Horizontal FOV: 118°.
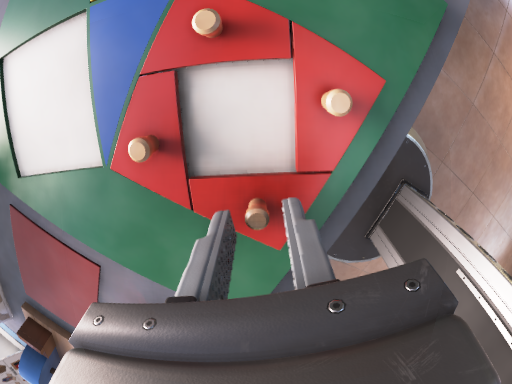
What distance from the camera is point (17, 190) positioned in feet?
0.557

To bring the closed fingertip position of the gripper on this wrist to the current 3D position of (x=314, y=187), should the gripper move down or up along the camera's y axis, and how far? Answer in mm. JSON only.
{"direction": "up", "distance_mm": 19}

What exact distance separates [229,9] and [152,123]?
0.085 metres

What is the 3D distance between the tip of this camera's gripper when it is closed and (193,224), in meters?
0.053

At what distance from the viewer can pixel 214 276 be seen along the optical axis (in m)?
0.097

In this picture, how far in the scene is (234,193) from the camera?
163 mm

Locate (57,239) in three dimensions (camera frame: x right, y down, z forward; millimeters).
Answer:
(-218, 52, 209)

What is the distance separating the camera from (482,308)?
28.4cm

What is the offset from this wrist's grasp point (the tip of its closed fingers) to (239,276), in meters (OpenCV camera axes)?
(-0.015, 0.052, 0.041)

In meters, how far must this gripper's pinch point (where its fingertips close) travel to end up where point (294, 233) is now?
0.044

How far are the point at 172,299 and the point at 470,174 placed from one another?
139.2 centimetres

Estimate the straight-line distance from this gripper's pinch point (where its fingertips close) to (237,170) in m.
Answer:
0.035

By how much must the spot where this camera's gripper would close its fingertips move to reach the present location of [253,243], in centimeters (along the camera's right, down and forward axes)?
(-0.3, 2.2, 2.8)

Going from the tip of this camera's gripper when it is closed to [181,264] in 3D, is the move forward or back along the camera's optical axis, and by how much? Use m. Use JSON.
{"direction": "forward", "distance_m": 0.039}

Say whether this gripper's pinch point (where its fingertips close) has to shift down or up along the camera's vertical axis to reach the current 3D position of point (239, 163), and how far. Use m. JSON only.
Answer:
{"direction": "up", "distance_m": 0.035}

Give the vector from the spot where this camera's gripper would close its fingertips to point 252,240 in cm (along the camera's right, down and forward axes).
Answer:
(-0.4, 1.9, 2.7)

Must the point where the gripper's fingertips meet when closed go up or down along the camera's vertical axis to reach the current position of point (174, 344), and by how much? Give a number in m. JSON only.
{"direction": "down", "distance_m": 0.022}

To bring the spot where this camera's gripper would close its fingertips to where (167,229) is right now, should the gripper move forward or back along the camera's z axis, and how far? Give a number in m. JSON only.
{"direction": "forward", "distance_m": 0.026}

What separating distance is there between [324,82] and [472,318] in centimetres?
49.7

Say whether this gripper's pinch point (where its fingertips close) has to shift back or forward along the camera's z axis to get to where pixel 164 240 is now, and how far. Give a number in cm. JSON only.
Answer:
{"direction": "forward", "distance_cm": 3.0}
